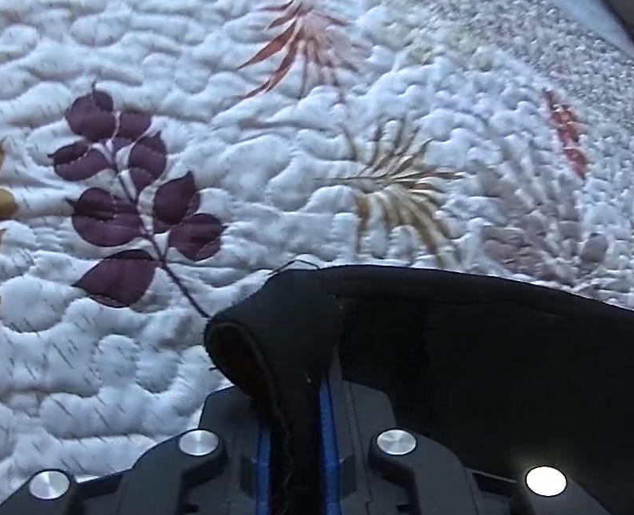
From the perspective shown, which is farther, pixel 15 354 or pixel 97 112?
pixel 97 112

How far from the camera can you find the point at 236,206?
0.203 metres

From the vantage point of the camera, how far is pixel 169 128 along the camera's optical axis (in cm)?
19.5

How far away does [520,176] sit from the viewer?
1.061ft

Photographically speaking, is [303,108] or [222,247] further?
[303,108]

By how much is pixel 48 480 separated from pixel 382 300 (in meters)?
0.133

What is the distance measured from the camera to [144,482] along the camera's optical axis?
0.222 ft

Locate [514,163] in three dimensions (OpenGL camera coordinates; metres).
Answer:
(0.142, 0.065, -0.325)

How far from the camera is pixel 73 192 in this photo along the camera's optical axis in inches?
6.49

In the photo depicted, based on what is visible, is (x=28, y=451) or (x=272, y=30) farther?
(x=272, y=30)

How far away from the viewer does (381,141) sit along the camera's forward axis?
0.859 ft

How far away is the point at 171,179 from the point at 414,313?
110 mm

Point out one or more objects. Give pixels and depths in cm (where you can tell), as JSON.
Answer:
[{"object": "quilted bed", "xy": [136, 64], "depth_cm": 19.5}, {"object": "black pants", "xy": [533, 358]}]

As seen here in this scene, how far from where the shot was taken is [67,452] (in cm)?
13.9

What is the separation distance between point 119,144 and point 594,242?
35.7cm

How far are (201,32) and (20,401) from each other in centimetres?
18.8

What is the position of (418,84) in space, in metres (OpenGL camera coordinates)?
(0.067, 0.111, -0.298)

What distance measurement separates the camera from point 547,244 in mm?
315
